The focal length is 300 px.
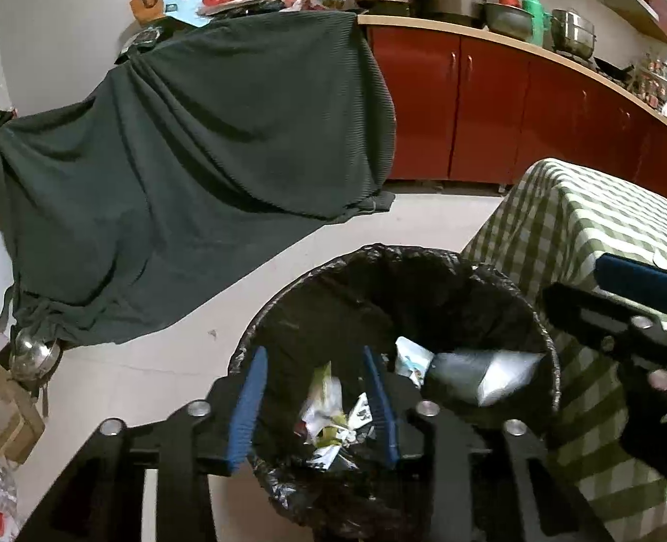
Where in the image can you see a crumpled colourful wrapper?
[329,421]

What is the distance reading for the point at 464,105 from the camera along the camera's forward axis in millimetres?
987

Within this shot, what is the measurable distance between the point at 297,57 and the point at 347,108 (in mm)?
270

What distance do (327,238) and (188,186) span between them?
61.3 centimetres

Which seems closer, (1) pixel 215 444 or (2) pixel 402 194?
(1) pixel 215 444

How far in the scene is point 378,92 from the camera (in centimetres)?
94.3

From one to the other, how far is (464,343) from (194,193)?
116.6cm

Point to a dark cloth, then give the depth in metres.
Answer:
(188, 168), 1.076 metres

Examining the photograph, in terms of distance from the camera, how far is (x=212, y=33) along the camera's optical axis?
2.552 ft

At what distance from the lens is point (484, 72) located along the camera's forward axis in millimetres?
877

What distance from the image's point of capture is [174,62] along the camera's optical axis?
826mm

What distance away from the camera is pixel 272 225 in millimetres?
1158

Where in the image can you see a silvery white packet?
(494,372)

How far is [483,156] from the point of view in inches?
44.94

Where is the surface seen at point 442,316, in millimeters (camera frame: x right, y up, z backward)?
(104, -43, -269)

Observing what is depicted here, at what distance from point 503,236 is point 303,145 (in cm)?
87.6

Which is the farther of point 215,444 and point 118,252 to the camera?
point 118,252

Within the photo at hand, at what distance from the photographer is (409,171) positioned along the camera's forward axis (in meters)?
1.22

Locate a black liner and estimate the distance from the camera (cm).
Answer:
[411, 275], 26.6 cm

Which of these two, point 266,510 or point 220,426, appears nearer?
point 220,426

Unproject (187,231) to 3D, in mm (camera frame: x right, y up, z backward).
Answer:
(-592, 163, -1112)
